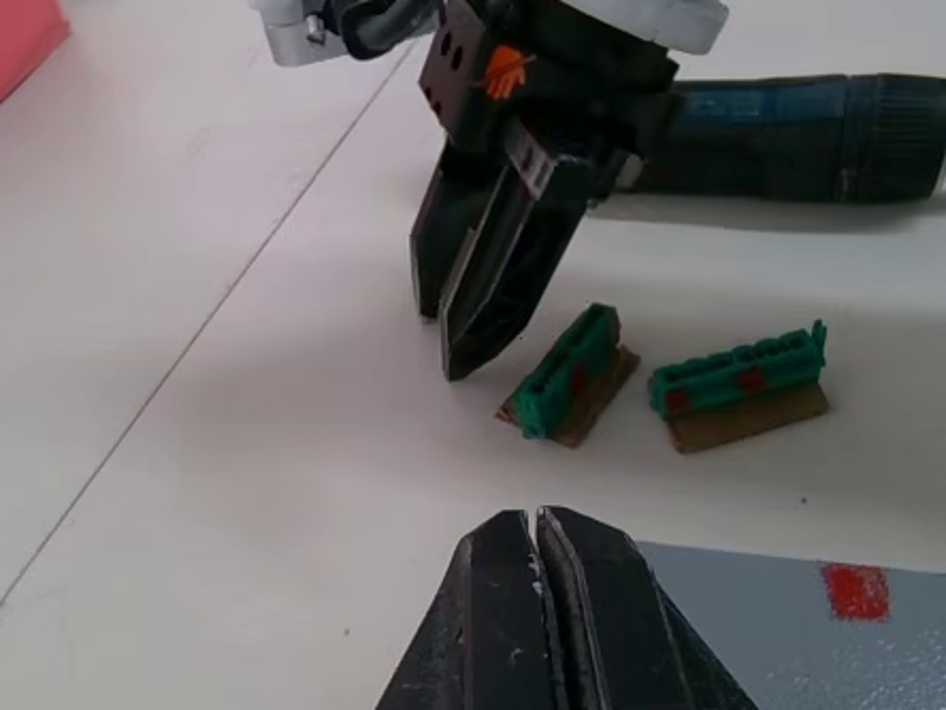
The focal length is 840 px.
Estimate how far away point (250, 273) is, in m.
0.328
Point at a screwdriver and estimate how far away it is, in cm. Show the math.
Location: (819, 137)
Opposite edges: (874, 75), (874, 201)
Size in pixels = 201 - 75 = 126 px
Real size ≈ 3.8 cm
Depth = focal length · real size / size in pixels = 840 · 3.8 / 126 = 25.3 cm
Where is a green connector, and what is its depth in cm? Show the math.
Location: (710, 382)
Opposite edges: (650, 402), (823, 349)
Size in pixels = √((823 - 650)² + (402 - 349)²) = 181 px
Real size ≈ 4.8 cm
Depth = focal length · real size / size in pixels = 840 · 4.8 / 181 = 22.3 cm
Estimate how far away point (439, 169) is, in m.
0.245
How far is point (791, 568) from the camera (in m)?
0.141
